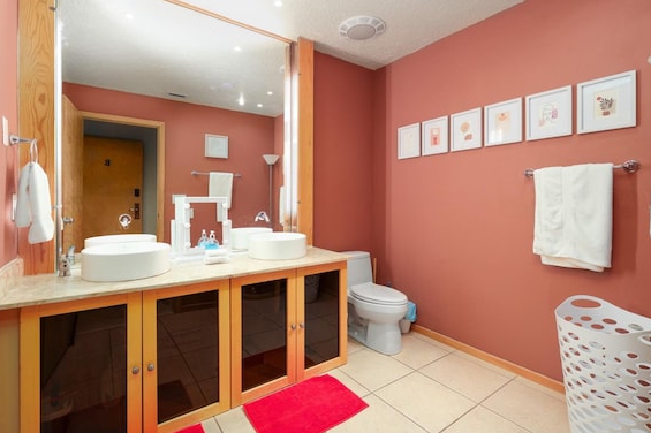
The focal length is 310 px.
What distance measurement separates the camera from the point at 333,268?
2.16 metres

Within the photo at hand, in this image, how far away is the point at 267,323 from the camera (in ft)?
6.14

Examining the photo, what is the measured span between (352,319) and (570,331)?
1.53 m

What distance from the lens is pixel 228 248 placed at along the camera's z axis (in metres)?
2.15

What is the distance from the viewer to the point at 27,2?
4.88 ft

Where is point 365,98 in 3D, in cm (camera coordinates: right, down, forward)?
(39, -116, 298)

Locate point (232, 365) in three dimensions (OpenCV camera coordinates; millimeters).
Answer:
(-519, 827, 1725)

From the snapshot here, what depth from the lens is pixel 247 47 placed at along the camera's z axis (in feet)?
7.53

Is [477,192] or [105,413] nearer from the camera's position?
[105,413]

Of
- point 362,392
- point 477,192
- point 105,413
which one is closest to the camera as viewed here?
point 105,413

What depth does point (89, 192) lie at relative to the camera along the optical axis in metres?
1.74

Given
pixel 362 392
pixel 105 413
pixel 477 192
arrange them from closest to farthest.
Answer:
pixel 105 413 → pixel 362 392 → pixel 477 192

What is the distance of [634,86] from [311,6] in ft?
6.23

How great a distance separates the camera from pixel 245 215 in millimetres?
2358

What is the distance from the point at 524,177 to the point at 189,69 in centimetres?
238

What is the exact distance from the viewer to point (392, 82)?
2.86 meters

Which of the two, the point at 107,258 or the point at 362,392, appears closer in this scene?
the point at 107,258

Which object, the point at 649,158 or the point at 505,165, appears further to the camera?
the point at 505,165

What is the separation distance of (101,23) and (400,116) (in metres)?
2.27

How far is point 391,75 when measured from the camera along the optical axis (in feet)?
9.40

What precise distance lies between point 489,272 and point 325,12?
217cm

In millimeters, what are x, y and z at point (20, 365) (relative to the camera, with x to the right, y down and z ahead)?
(-1227, 598, 1234)

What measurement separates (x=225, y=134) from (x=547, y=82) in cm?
215
